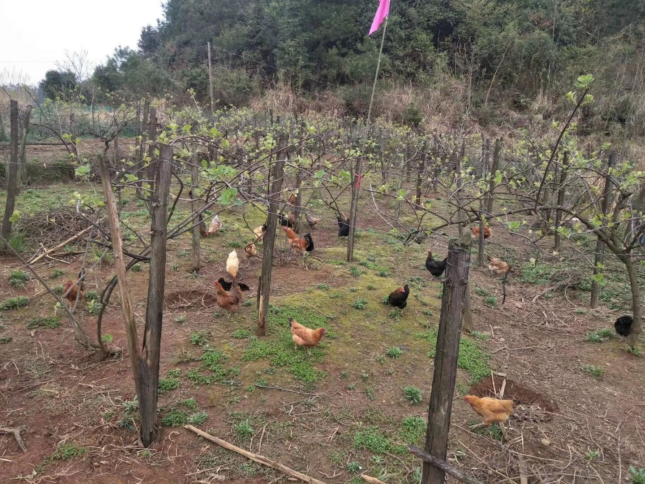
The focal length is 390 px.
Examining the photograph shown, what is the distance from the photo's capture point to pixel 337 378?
12.9ft

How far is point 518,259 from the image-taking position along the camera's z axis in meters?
8.11

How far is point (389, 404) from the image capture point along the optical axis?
363 cm

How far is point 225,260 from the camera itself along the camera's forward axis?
6570mm

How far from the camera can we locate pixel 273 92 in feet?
72.5

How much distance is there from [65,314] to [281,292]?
2586mm

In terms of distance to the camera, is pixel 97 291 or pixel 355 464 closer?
pixel 355 464

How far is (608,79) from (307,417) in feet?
82.5

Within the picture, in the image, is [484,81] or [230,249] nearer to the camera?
[230,249]

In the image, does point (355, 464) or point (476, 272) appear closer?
point (355, 464)

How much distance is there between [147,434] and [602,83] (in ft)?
81.7

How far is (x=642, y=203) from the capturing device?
579 cm

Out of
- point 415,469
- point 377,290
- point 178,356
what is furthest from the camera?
point 377,290

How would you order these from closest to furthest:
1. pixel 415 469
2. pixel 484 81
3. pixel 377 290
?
pixel 415 469, pixel 377 290, pixel 484 81

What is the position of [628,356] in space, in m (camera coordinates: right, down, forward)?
(3.58, 1.34, 4.61)

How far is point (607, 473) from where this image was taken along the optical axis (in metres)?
3.06

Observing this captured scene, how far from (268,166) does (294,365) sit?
200cm

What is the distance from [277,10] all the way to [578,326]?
26.6 m

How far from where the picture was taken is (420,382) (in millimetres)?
4004

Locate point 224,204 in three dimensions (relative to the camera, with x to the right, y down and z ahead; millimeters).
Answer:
(-541, -207, 2178)

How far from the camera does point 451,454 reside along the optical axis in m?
3.11

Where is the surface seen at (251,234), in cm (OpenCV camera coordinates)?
(-140, -15, 779)

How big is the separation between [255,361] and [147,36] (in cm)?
3772
